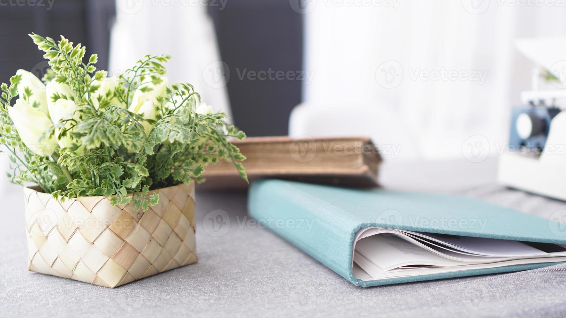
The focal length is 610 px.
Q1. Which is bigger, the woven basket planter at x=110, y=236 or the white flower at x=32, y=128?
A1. the woven basket planter

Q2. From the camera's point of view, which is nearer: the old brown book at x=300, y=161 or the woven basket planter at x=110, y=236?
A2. the woven basket planter

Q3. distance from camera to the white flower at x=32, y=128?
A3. ~47.3 cm

